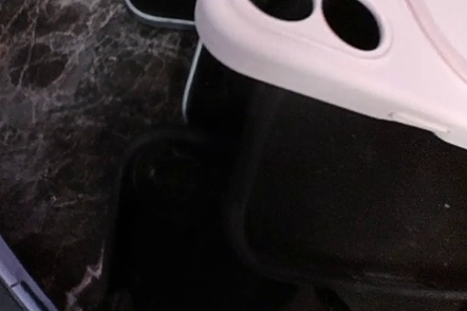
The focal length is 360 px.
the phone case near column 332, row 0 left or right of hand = Right
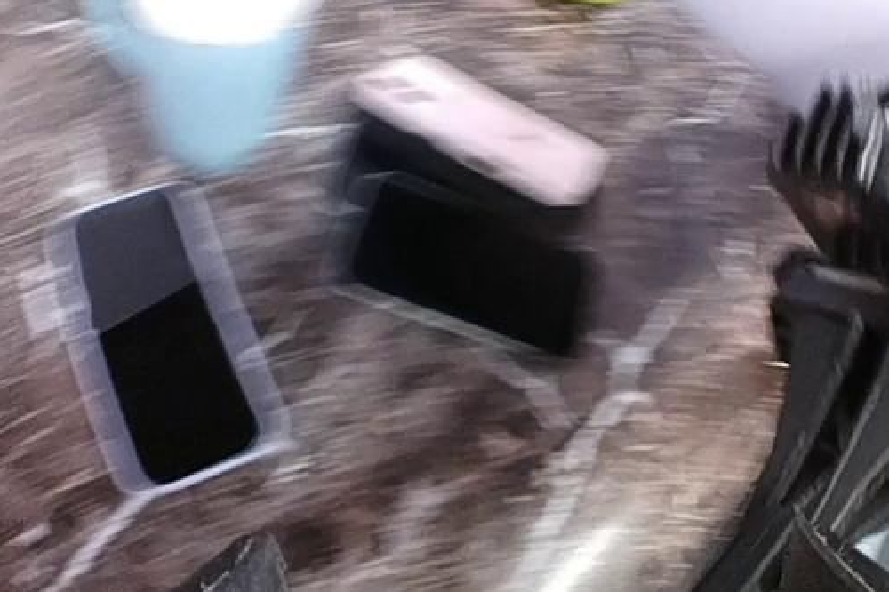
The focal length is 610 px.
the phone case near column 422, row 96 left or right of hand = Left
